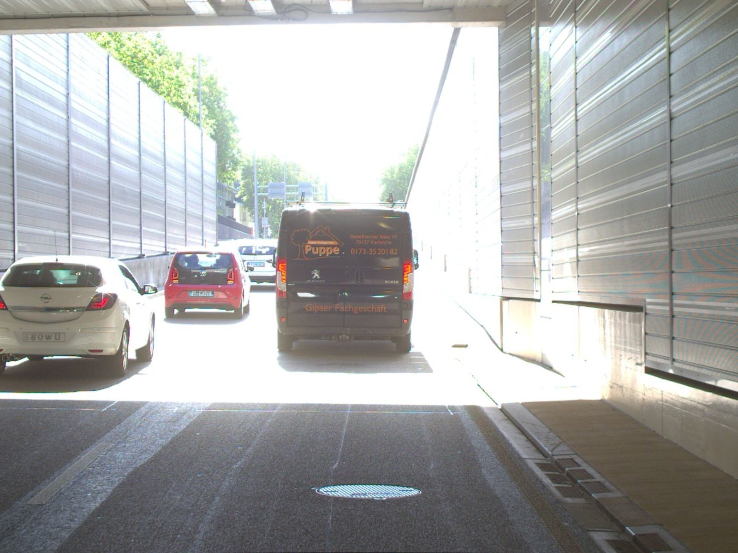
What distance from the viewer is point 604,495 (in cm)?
1013

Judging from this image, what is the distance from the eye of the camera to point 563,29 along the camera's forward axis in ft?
64.4

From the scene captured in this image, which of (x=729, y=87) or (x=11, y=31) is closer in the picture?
(x=729, y=87)

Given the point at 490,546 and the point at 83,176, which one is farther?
the point at 83,176

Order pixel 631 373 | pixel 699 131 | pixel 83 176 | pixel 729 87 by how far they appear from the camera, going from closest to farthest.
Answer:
pixel 729 87, pixel 699 131, pixel 631 373, pixel 83 176

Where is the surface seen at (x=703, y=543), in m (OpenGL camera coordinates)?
(1.77, -1.41, -8.41)

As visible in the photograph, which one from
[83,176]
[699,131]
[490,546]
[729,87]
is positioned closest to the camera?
[490,546]

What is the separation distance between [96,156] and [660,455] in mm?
24636

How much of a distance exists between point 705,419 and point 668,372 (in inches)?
51.4

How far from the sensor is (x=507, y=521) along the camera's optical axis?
9178mm

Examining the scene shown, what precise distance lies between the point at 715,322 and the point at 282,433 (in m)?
3.98

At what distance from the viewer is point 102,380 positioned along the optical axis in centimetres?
1827

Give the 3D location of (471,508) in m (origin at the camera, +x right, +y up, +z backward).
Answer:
(0.62, -1.40, -9.60)

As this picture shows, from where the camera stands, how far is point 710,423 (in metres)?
11.3

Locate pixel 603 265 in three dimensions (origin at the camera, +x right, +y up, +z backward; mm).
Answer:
(2424, 115, -16395)

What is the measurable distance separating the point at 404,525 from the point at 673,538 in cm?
152

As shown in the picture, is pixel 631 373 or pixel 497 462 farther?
pixel 631 373

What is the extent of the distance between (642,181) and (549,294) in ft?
23.3

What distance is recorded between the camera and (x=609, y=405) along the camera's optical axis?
15.7 meters

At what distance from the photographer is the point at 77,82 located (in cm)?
3278

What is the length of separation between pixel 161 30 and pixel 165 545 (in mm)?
15839

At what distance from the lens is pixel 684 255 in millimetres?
12171

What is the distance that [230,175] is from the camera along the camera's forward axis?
6353 cm
